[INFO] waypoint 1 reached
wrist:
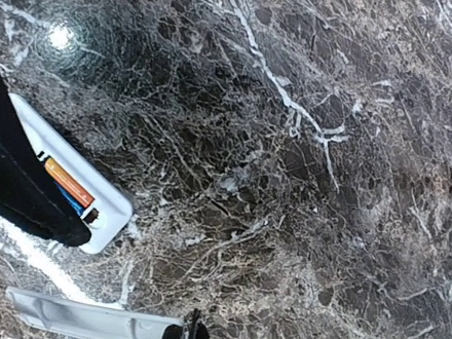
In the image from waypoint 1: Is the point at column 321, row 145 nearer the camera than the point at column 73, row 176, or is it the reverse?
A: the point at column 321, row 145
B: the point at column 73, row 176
B
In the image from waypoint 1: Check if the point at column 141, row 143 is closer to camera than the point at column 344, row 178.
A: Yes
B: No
A
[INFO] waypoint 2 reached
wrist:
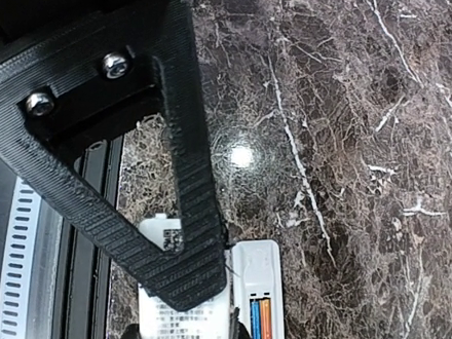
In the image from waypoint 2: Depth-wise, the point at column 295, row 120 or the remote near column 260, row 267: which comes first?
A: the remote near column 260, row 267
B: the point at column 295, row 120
A
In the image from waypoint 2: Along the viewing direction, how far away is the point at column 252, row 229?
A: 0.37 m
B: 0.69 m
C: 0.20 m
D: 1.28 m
A
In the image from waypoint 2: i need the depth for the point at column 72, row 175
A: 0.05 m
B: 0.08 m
B
